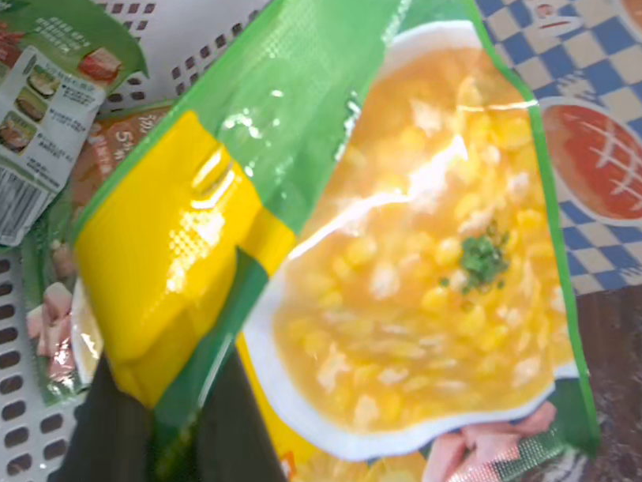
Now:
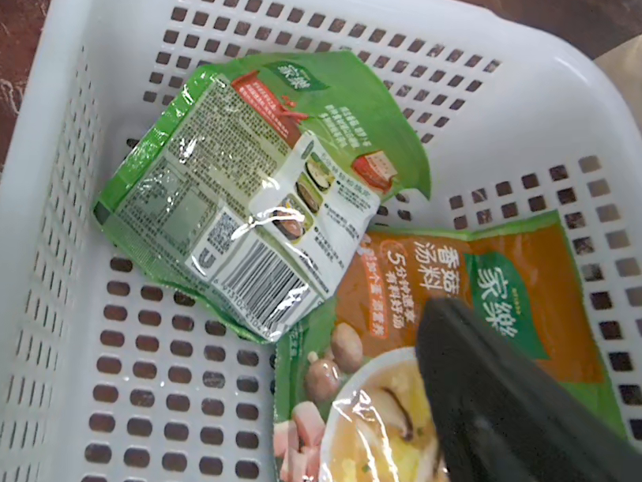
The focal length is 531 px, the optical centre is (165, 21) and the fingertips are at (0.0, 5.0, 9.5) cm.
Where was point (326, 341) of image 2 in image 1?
[66, 227]
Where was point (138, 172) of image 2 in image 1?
out of view
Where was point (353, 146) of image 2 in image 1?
[75, 49]
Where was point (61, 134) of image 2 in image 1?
out of view
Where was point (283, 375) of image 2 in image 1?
[30, 270]
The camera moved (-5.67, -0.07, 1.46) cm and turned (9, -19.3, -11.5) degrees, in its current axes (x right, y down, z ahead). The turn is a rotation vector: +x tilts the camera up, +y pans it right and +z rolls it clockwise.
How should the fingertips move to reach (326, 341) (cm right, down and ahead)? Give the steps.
In image 1: (66, 227)
Lens distortion: small
Without the rotation = (66, 227) rotated by (-9, 19.3, 11.5) degrees = (195, 317)
Disparity in x = 195 − 326 = -131 px
Pixels from centre = 195 − 165 = 30 px
Depth = (focal length × move right − pixels from centre × move ahead) / disparity = (531 × (-5.67) − 30 × 1.46) / (-131) = (-3010.77 − 43.8) / (-131) = -3054.57 / (-131) = 23.3 cm
Right of the camera ≈ 7.1 cm
Down from the camera ≈ 13.1 cm
From the fingertips = (right, down, depth) − fingertips = (7.1, 13.1, 23.3) − (0.0, 5.0, 9.5) = (7.1, 8.1, 13.8) cm
Would the fingertips close on that exact spot? no
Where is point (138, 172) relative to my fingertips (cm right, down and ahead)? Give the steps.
In image 1: out of view, so can't triangulate
Depth ≈ 24.8 cm
Right of the camera ≈ -1.3 cm
Down from the camera ≈ 6.6 cm
From the fingertips = (right, down, depth) − fingertips = (-1.3, 6.6, 24.8) − (0.0, 5.0, 9.5) = (-1.3, 1.6, 15.3) cm
Would the fingertips close on that exact spot? no
